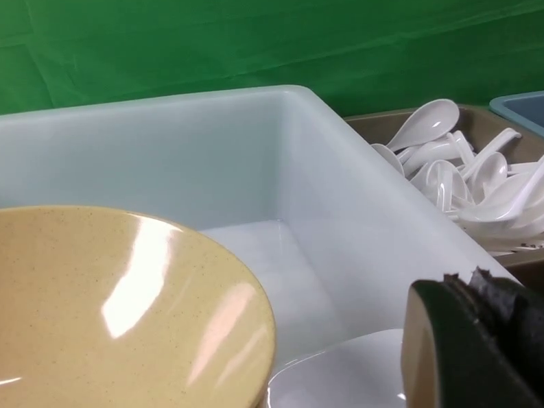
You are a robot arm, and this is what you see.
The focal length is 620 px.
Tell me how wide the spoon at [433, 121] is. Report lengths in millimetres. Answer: 37 millimetres
